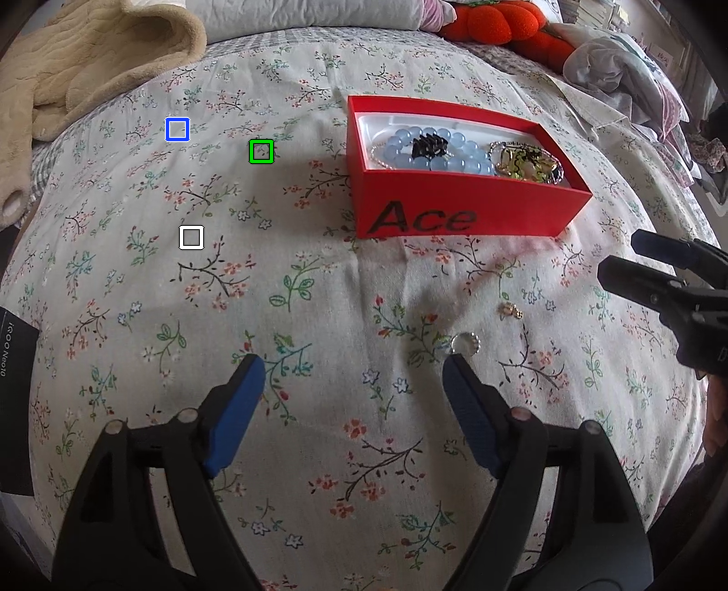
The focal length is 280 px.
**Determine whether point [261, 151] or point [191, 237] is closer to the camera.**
Point [191, 237]

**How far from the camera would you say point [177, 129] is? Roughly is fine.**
276 mm

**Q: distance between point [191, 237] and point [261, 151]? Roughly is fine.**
100 mm

